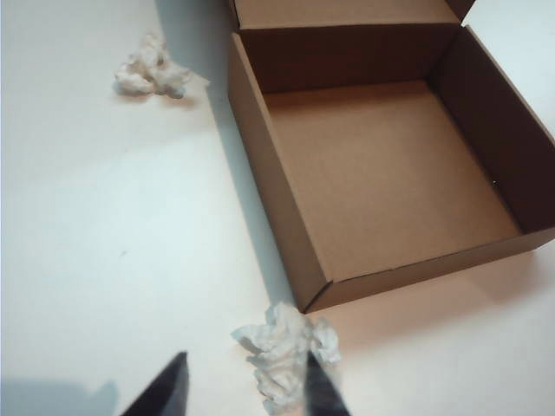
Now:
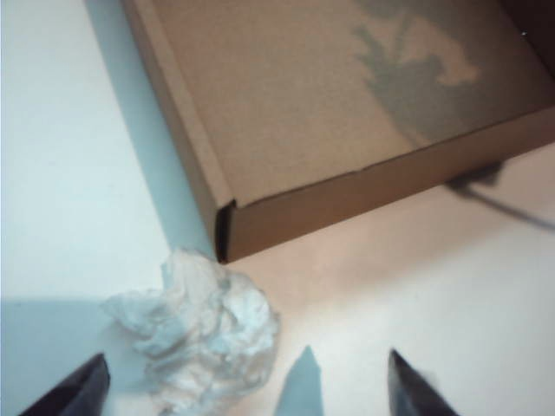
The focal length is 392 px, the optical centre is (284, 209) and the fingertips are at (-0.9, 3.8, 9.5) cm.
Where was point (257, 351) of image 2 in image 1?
[333, 360]
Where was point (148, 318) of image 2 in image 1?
[265, 340]
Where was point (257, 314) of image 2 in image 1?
[333, 341]
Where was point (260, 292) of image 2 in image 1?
[334, 330]
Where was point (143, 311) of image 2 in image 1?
[262, 336]
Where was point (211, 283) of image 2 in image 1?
[301, 324]
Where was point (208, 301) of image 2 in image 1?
[301, 333]
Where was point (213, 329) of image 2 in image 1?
[305, 349]
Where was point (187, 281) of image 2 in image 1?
[287, 321]
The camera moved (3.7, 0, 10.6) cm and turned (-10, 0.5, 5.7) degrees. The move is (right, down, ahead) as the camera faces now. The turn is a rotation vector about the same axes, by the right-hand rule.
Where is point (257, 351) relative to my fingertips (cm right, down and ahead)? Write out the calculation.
Match in image 1: (333, 360)
Lens distortion: small
Without the rotation = (333, 360) rotated by (10, -0.5, -5.7) degrees = (338, 281)
Disparity in x = 338 - 257 = 81 px
Pixels from centre = 338 - 284 = 54 px
Depth = (focal length * move right - pixels from centre * move ahead) / disparity = (392 * 3.7 - 54 * 10.6) / 81 = (1450.4 - 572.4) / 81 = 878 / 81 = 10.8 cm
Right of the camera = (x - centre x) * depth / focal length = (257 - 284) * 10.8 / 392 = -0.7 cm
Down from the camera = (y - centre y) * depth / focal length = (351 - 209) * 10.8 / 392 = 3.9 cm
From the fingertips = (right, down, depth) - fingertips = (-0.7, 3.9, 10.8) - (-0.9, 3.8, 9.5) = (0.2, 0.1, 1.3) cm
Between the fingers? maybe
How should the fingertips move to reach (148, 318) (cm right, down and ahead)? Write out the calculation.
Match in image 1: (265, 340)
Lens distortion: small
Without the rotation = (265, 340) rotated by (10, -0.5, -5.7) degrees = (272, 269)
Disparity in x = 272 - 148 = 124 px
Pixels from centre = 272 - 284 = -12 px
Depth = (focal length * move right - pixels from centre * move ahead) / disparity = (392 * 3.7 - (-12) * 10.6) / 124 = (1450.4 - (-127.2)) / 124 = 1577.6 / 124 = 12.7 cm
Right of the camera = (x - centre x) * depth / focal length = (148 - 284) * 12.7 / 392 = -4.4 cm
Down from the camera = (y - centre y) * depth / focal length = (318 - 209) * 12.7 / 392 = 3.5 cm
From the fingertips = (right, down, depth) - fingertips = (-4.4, 3.5, 12.7) - (-0.9, 3.8, 9.5) = (-3.5, -0.3, 3.2) cm
Between the fingers? no
